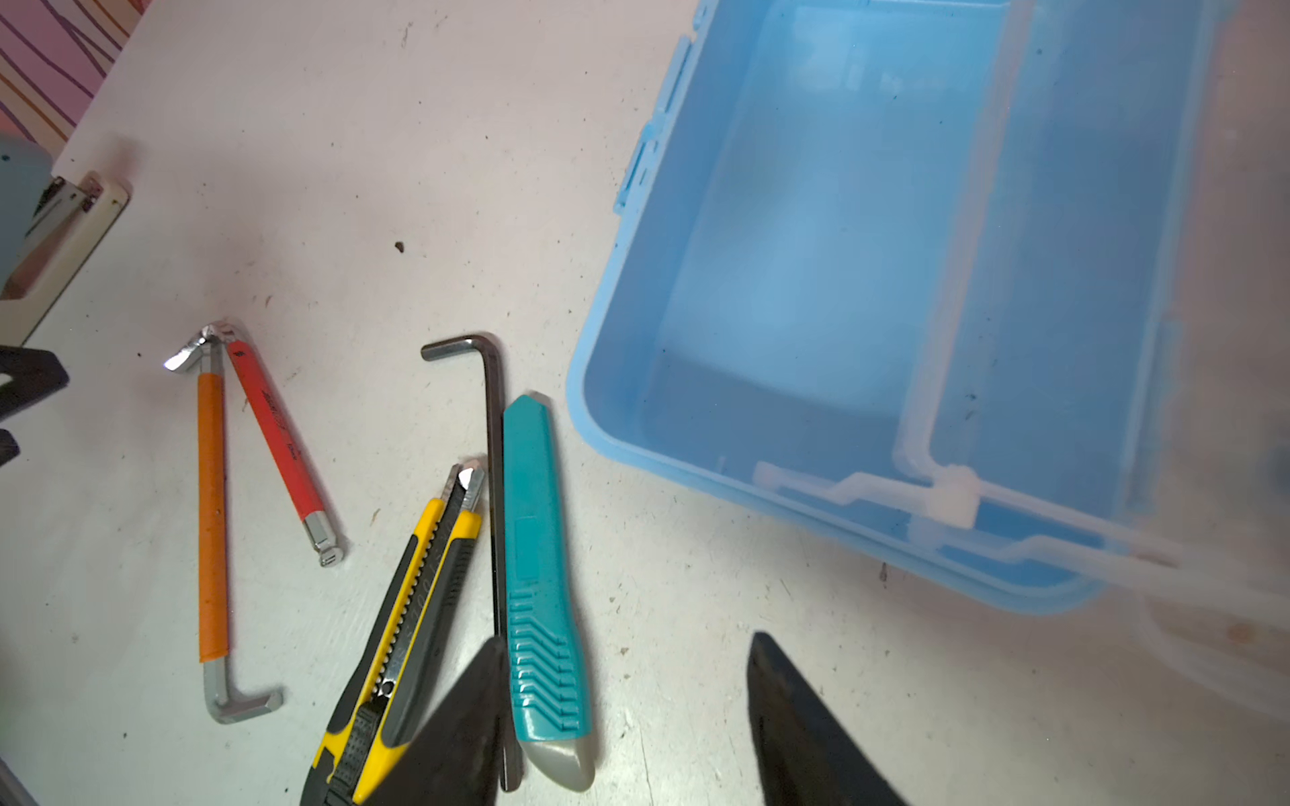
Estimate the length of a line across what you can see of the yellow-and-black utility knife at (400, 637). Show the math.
Physical span ≈ 3.6 cm
Edge pixels: (373, 625), (441, 656)
Span in pixels = √((441 − 373)² + (656 − 625)²) = 75 px
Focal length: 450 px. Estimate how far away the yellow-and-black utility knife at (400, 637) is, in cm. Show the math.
Depth = focal length × physical span / span in pixels = 450 × 3.6 / 75 = 21.6 cm
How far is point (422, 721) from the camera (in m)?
0.21
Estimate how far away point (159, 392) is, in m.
0.30
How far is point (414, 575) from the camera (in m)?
0.22
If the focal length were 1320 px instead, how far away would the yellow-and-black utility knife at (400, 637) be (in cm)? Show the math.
Depth = focal length × physical span / span in pixels = 1320 × 3.6 / 75 = 63.4 cm
